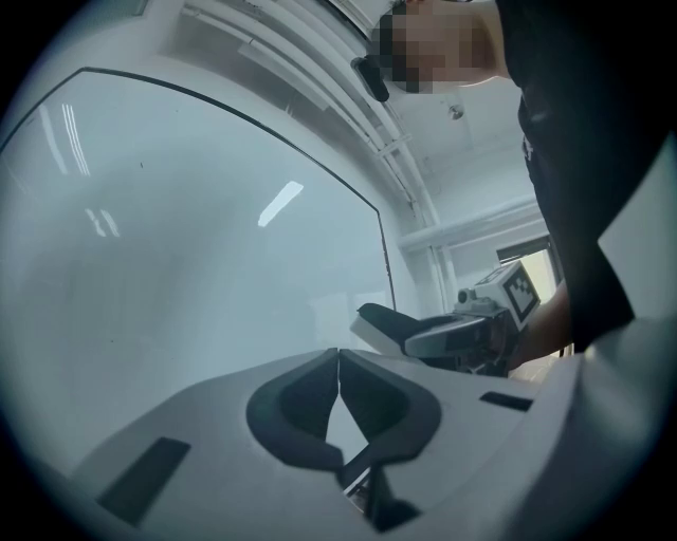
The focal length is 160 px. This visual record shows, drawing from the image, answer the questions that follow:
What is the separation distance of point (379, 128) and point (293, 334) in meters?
1.818

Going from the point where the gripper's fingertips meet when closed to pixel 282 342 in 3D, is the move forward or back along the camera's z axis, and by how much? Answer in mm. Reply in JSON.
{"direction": "forward", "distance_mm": 153}

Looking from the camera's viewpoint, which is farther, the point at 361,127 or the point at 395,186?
the point at 395,186

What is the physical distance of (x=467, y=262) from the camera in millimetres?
1744

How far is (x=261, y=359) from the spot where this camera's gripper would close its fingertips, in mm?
200

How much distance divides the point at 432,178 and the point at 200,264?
283.9cm

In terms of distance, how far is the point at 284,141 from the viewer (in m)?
0.374

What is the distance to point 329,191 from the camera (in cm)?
48.5

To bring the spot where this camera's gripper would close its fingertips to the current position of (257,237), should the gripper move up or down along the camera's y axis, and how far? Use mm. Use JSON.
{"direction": "up", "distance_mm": 115}

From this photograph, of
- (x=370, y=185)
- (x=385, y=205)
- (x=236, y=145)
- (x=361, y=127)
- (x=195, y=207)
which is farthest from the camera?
(x=385, y=205)

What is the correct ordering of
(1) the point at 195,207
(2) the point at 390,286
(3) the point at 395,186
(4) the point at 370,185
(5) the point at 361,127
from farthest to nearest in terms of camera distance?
(3) the point at 395,186 → (4) the point at 370,185 → (5) the point at 361,127 → (2) the point at 390,286 → (1) the point at 195,207

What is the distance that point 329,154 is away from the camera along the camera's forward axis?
120.3 cm

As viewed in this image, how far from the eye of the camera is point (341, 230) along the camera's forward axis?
48.0 centimetres

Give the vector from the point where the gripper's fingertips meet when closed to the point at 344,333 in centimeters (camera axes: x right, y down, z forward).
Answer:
(0.6, 10.5, 27.7)

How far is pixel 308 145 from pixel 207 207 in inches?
45.05

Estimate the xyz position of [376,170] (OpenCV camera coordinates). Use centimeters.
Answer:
(55.5, -149.6, 211.9)

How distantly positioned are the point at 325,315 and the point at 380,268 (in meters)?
0.351

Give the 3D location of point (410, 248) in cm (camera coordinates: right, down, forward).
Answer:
(94.0, -28.6, 196.5)

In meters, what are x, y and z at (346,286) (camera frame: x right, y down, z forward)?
(0.021, 0.045, 0.436)

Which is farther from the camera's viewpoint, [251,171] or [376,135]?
[376,135]

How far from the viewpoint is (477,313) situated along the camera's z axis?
15.5cm

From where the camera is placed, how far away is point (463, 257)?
1.776m

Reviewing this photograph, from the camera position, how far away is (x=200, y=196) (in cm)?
20.1

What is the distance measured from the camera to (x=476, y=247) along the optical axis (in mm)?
1695

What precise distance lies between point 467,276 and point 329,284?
212.5 centimetres

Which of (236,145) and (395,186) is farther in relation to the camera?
(395,186)

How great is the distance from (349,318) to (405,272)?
5.709ft
